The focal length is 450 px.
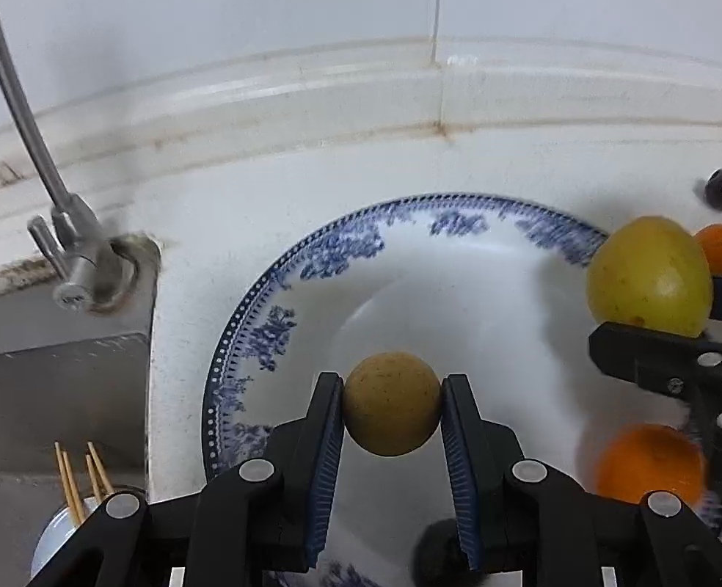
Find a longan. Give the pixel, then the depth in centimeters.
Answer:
(392,413), 10.5 centimeters

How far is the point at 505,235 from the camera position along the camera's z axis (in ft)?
0.700

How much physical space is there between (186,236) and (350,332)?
113 millimetres

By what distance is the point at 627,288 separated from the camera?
0.122 metres

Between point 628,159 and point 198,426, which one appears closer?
point 198,426

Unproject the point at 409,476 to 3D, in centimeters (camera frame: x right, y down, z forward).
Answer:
(1.6, 6.5, 15.0)

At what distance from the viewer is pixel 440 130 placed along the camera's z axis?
290 millimetres

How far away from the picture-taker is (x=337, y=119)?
0.891 ft

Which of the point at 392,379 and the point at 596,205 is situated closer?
the point at 392,379

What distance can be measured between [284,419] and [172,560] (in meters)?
0.095

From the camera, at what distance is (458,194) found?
227 mm

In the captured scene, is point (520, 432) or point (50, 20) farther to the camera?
point (50, 20)

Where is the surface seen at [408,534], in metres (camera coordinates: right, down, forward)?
(0.015, 0.081, 0.136)

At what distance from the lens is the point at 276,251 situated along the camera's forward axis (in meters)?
0.224

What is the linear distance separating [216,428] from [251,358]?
0.106ft

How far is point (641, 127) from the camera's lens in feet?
1.002

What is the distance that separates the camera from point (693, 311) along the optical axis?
0.113 m

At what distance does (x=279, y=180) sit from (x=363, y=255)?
9.0cm
